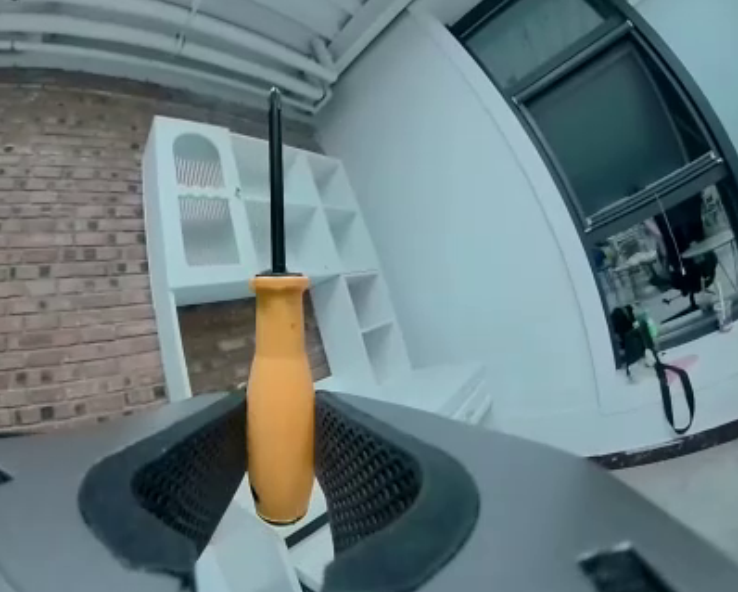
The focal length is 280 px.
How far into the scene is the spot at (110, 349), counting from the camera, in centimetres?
66.6 cm.
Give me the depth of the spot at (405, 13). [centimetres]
132.3 cm.
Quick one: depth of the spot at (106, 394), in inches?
24.8 in.
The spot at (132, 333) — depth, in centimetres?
73.5 cm.
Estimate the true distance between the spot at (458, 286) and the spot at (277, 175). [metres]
1.470 m.
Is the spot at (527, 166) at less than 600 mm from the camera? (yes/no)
No.
